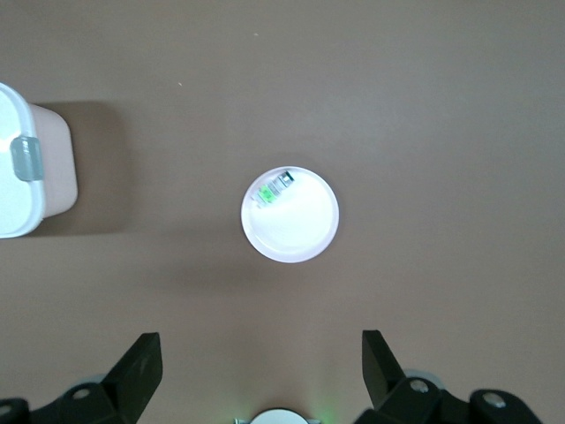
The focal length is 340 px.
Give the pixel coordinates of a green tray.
No green tray in view, so I can't say.
